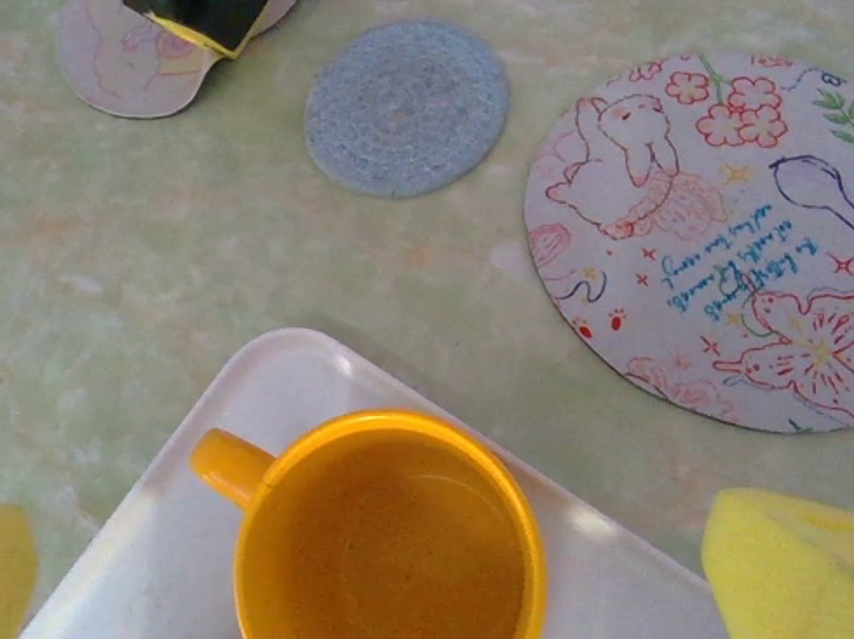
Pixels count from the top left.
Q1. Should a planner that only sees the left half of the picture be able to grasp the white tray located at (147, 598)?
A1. yes

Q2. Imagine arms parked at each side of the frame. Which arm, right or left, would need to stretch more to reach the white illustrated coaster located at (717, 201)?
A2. left

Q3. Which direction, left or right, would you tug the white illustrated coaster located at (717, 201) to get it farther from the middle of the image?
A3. right

